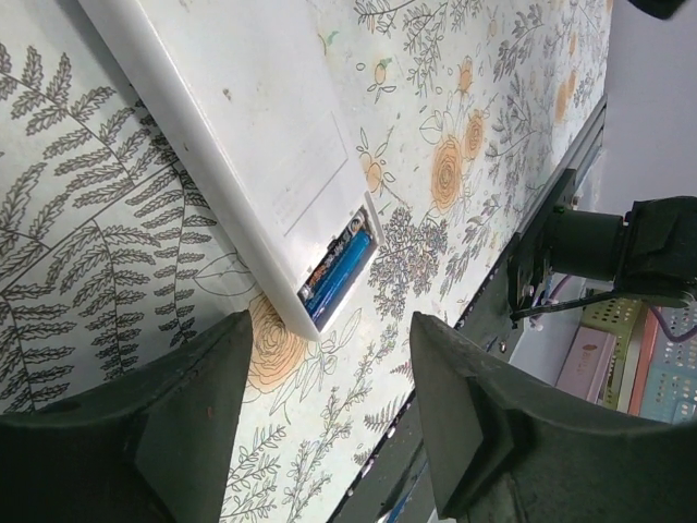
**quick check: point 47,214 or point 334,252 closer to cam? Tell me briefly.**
Going with point 47,214.

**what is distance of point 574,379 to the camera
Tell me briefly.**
758 millimeters from the camera.

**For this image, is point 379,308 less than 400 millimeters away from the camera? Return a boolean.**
true

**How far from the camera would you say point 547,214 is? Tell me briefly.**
Point 547,214 sits about 449 millimeters away.

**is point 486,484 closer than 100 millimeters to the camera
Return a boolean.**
true

